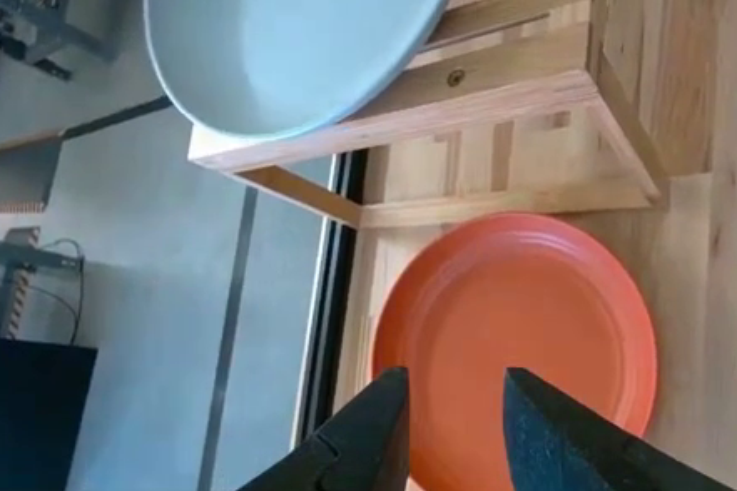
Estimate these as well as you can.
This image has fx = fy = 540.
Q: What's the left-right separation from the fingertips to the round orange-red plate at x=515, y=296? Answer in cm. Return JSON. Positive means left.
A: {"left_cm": -5.9}
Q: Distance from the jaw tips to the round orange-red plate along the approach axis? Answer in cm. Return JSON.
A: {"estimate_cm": 25.4}
